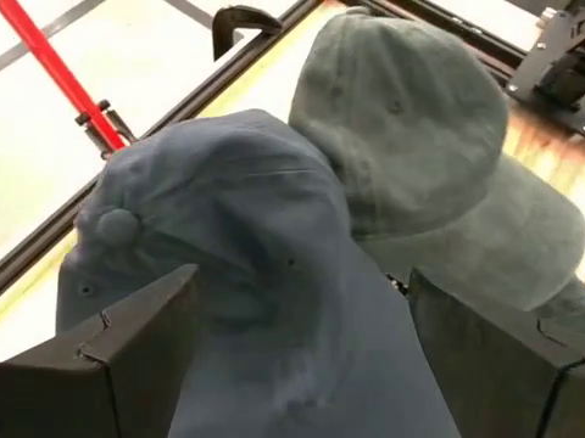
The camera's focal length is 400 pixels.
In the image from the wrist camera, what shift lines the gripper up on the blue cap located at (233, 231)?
2.4 centimeters left; 0.0 centimeters up

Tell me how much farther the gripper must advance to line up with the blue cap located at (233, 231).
4.5 centimeters

